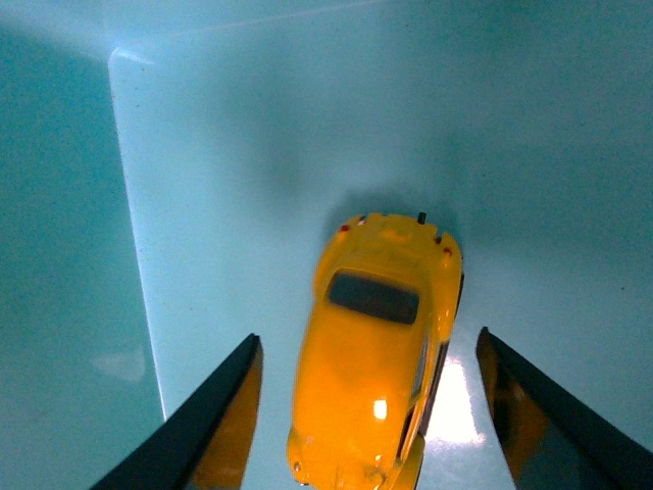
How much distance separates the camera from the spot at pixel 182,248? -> 0.177m.
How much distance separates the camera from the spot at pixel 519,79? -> 0.126m.
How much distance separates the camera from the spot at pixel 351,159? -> 0.144m.
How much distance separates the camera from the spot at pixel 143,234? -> 0.180m.
